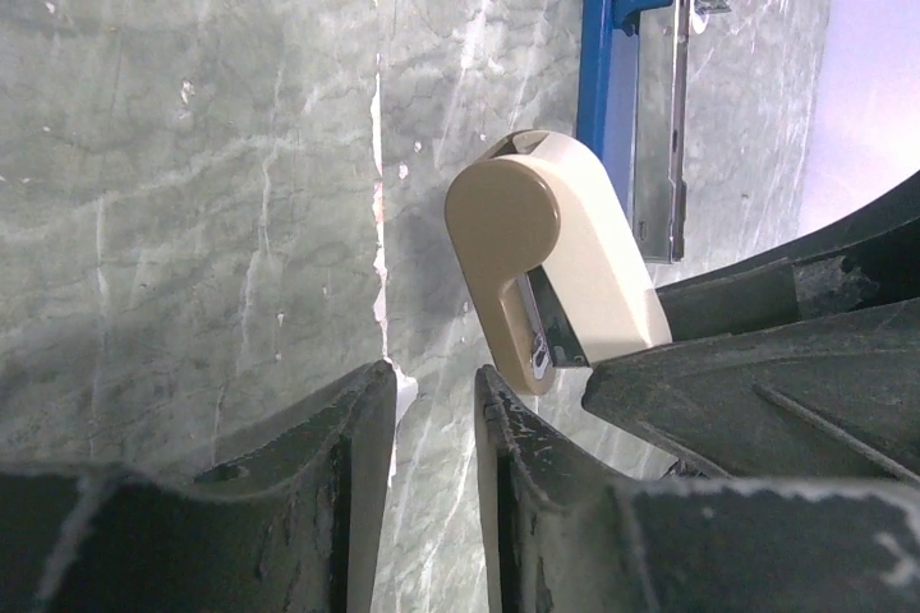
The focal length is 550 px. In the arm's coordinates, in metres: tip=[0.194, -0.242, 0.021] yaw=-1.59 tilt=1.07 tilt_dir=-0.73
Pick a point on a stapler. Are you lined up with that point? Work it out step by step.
Stapler: at (550, 256)
Where the gripper would land if lowered vertically: (393, 364)
Gap right in the picture: about -0.004 m
Gap up in the picture: about 0.034 m
Picture right, in the arm's axes = (cos(yaw), sin(yaw)) = (cos(-1.59), sin(-1.59)) = (-0.019, -1.000)
Picture up, in the arm's axes = (-sin(yaw), cos(yaw)) = (1.000, -0.019)
Move = gap right * picture right + gap up * picture up = -0.004 * (-0.019, -1.000) + 0.034 * (1.000, -0.019) = (0.034, 0.003) m
Target = tip + move = (0.194, -0.242) + (0.034, 0.003) = (0.228, -0.239) m
Length of the move = sqrt(0.034^2 + 0.003^2) = 0.034 m
Lined up (within 0.02 m)? 0.034 >= 0.02, so no
